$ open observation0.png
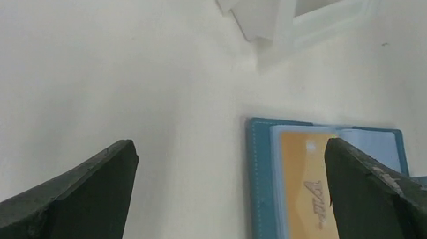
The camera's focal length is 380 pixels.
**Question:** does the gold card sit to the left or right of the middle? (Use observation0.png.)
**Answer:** right

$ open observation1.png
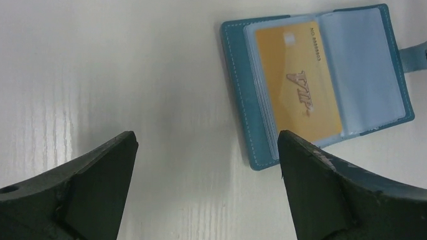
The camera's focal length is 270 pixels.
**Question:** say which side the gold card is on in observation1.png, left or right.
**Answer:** right

